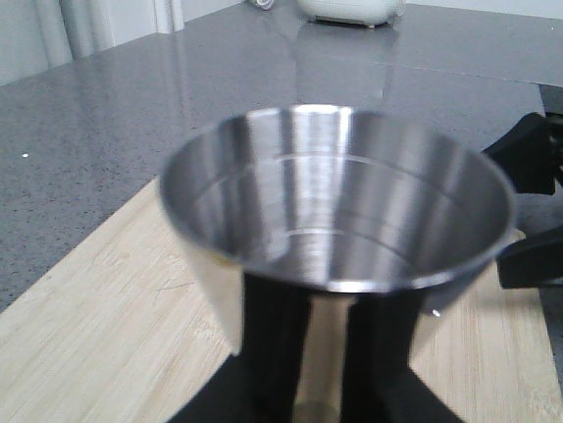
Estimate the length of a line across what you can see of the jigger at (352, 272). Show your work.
Real size ≈ 4.6 cm
Edges: (221, 324), (514, 210)
Size in pixels = √((514 - 221)² + (324 - 210)²) = 314 px
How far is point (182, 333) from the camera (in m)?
0.246
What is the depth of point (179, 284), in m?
0.276
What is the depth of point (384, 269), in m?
0.108
